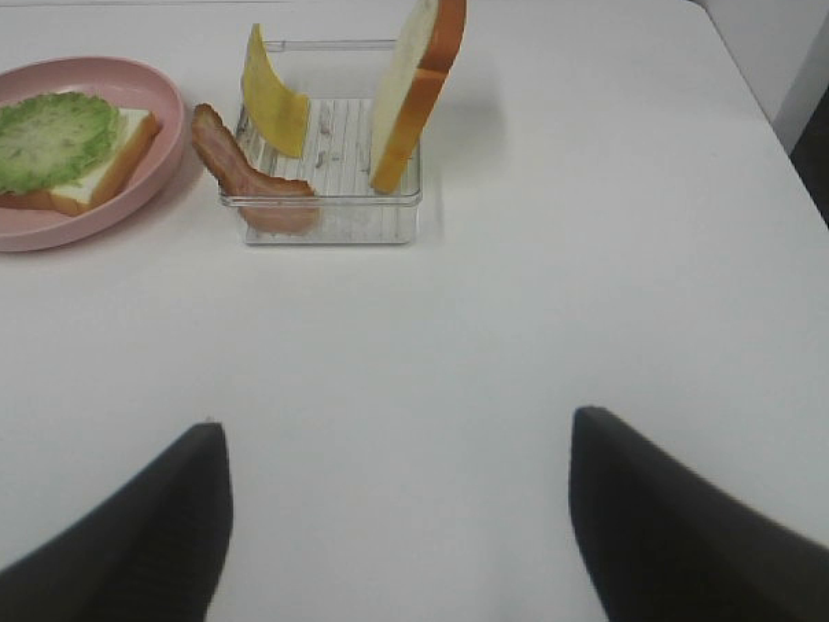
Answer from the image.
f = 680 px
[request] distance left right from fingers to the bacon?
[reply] 103 mm left.
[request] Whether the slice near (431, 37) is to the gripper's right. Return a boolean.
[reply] True
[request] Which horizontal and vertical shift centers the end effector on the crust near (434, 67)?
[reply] 32 mm right and 47 mm up.
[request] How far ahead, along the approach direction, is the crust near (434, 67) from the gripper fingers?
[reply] About 324 mm.
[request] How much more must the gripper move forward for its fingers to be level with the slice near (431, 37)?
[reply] About 323 mm.
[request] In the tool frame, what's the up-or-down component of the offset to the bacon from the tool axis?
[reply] 1 mm up.
